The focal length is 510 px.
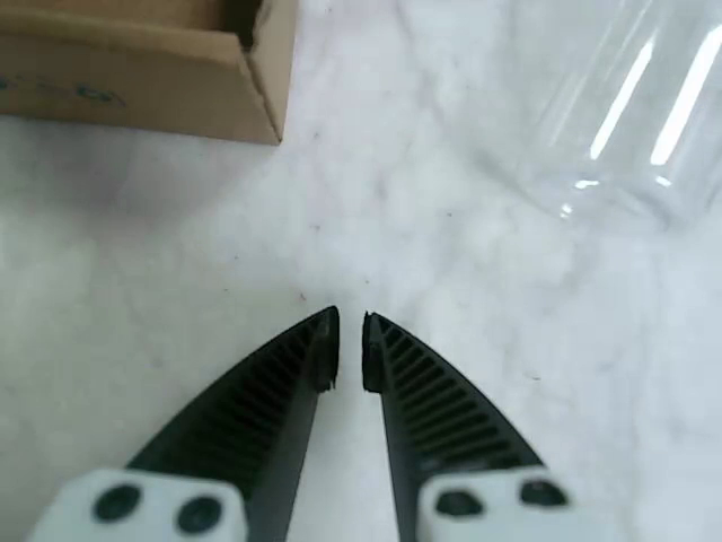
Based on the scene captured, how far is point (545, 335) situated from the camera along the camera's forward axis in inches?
5.75

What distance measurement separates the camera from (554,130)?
0.152 m

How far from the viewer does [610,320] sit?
147 millimetres

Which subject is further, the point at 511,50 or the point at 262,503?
the point at 511,50

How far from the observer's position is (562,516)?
0.234 ft

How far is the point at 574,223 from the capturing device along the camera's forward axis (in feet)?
0.492

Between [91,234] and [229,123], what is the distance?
0.053m

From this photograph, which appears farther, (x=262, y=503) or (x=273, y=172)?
(x=273, y=172)

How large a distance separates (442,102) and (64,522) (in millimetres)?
135

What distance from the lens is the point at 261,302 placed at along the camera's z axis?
0.481 ft

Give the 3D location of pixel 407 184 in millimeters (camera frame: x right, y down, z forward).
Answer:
(16, -23, 151)

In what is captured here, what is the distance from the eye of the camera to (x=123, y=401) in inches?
5.63

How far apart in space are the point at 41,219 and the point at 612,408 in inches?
6.73

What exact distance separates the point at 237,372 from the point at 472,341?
0.226 feet

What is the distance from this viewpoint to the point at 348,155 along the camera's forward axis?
0.497 ft

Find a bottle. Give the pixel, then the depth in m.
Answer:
[632,102], 0.152 m

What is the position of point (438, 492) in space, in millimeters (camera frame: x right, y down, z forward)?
(12, 33, 75)
